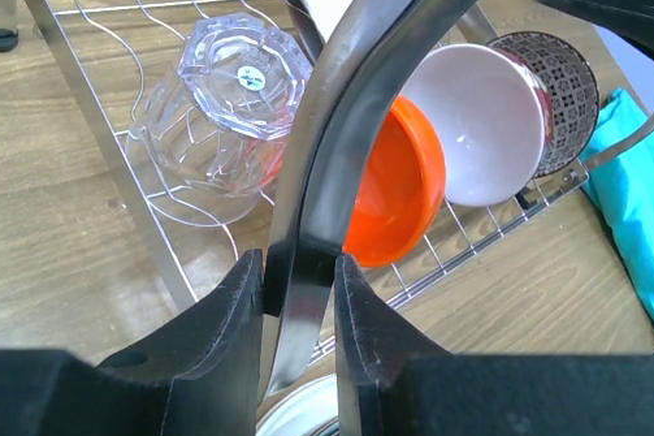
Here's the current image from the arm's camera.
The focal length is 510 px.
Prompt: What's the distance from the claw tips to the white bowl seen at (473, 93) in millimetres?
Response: 238 mm.

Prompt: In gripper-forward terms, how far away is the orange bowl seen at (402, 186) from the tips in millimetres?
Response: 111 mm.

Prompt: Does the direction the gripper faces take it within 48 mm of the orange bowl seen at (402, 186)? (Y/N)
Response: N.

